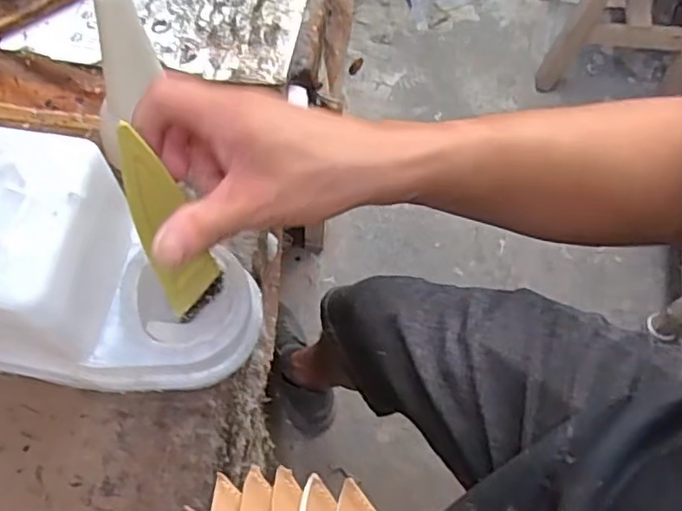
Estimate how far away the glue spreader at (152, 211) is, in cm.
33.0
